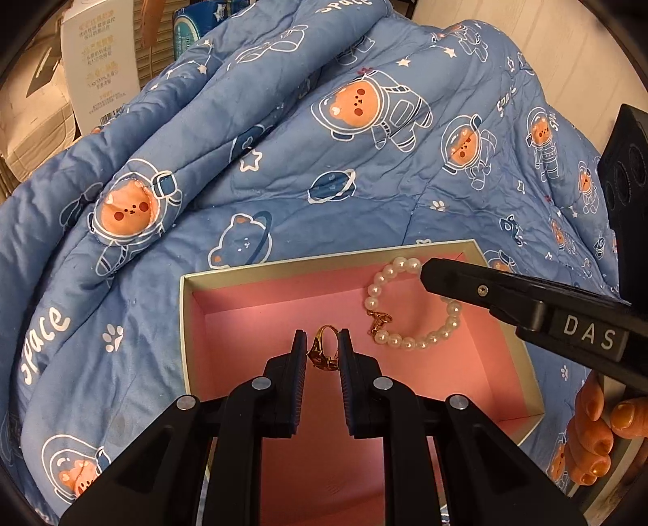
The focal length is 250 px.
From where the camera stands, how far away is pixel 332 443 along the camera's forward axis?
122 millimetres

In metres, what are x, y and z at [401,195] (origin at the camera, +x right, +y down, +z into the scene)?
(0.082, -0.081, 0.244)

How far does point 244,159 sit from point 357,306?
0.149 meters

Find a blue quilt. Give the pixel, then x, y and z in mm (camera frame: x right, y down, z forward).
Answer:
[243, 142], at (-62, -101, 167)

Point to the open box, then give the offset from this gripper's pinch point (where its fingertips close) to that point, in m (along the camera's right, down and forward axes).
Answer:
(184, 324), offset (-0.062, -0.011, -0.032)

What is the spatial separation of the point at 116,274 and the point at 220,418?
14.9 cm

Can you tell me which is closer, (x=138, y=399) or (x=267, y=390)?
(x=267, y=390)

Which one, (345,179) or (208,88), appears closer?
(208,88)

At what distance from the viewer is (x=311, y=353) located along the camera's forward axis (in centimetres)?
14.4

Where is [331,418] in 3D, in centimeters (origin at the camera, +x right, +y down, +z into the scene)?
(0.5, 8.7, 13.0)

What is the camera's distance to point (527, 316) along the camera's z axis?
0.062 m

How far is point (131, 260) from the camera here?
14.6 centimetres

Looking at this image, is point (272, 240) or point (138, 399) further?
point (272, 240)

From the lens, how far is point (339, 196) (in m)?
0.224

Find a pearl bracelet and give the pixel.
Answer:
(405, 308)

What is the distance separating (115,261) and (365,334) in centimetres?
17.7

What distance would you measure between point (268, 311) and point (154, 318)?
0.078m

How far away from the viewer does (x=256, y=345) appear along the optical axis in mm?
145

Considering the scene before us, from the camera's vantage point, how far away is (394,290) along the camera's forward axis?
18.4cm

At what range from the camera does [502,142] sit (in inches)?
9.45

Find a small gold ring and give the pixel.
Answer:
(324,344)
